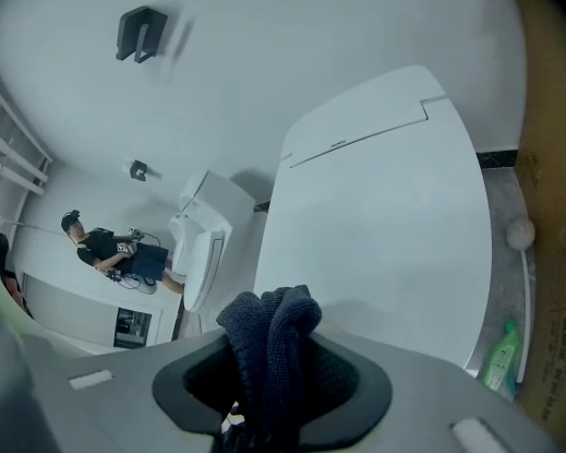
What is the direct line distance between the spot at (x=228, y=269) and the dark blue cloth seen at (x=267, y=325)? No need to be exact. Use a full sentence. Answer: The direct distance between the spot at (x=228, y=269) and the dark blue cloth seen at (x=267, y=325) works out to 0.78 meters.
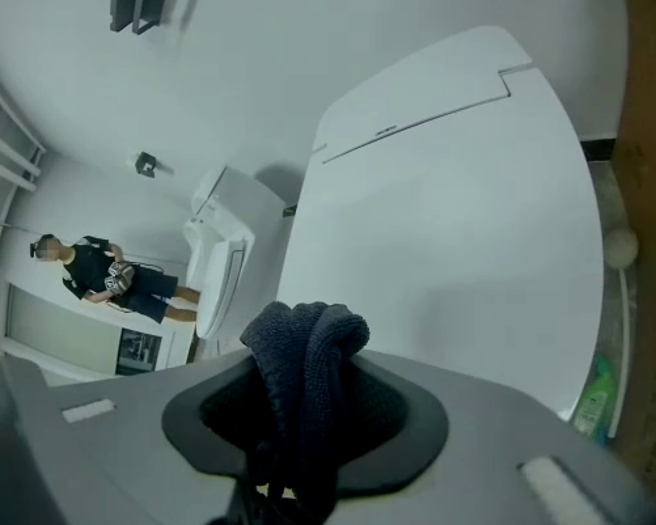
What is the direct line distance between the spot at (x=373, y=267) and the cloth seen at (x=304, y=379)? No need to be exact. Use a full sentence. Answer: The direct distance between the spot at (x=373, y=267) and the cloth seen at (x=304, y=379) works out to 0.16 meters.
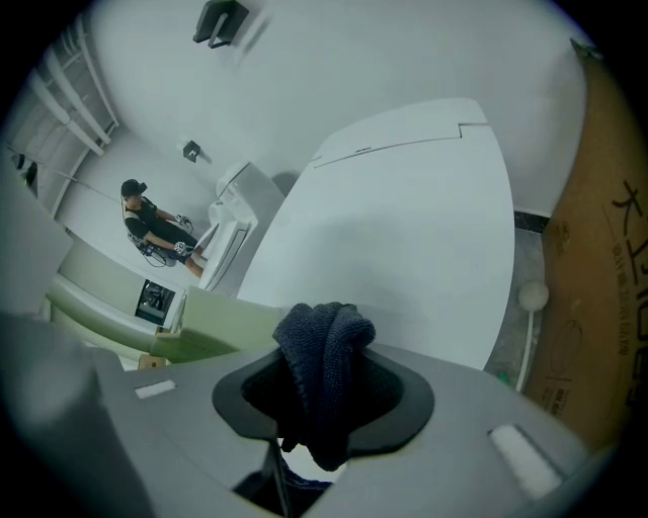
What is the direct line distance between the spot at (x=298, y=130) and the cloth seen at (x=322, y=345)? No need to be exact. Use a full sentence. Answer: The direct distance between the spot at (x=298, y=130) and the cloth seen at (x=322, y=345) works out to 0.78 meters.
